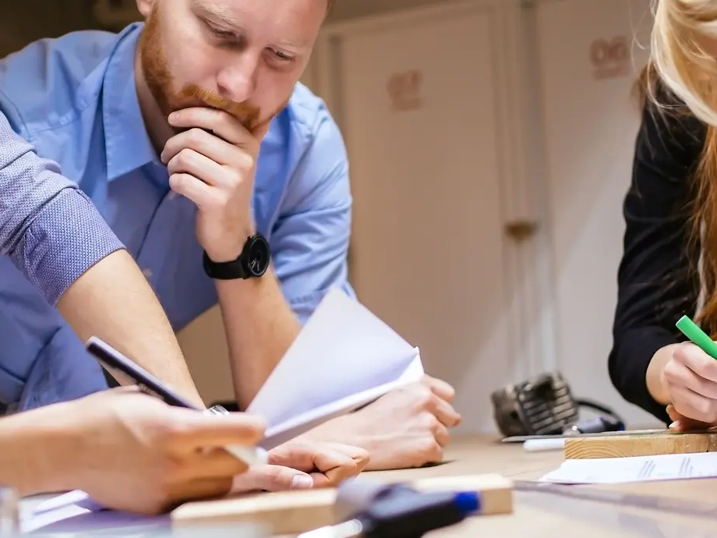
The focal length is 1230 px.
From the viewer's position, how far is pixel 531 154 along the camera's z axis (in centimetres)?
289

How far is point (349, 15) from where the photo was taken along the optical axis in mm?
2999

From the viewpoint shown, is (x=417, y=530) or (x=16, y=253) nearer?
(x=417, y=530)

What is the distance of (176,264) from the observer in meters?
1.29

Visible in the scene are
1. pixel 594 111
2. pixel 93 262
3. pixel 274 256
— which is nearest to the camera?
pixel 93 262

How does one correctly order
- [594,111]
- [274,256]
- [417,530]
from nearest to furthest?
[417,530] → [274,256] → [594,111]

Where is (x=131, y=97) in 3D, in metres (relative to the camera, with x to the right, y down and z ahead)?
(-0.24, -0.18, 1.26)

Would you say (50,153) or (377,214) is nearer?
(50,153)

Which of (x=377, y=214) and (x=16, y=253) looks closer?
(x=16, y=253)

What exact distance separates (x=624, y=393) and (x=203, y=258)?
1.63ft

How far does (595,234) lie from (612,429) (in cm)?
151

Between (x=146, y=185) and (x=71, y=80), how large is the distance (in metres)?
0.14

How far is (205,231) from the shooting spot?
47.7 inches

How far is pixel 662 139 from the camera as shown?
4.76 feet

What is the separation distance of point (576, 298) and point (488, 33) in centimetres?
63

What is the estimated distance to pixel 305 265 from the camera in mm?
1343

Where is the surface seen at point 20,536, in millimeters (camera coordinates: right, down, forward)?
(-137, 109, 489)

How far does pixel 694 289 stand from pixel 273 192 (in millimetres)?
467

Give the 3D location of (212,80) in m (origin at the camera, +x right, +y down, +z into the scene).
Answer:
(-0.15, -0.19, 1.23)

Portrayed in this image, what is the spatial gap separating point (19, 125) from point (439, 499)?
737mm

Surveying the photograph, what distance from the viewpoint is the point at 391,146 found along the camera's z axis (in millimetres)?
2989

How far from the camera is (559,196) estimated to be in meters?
2.87

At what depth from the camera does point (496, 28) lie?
114 inches
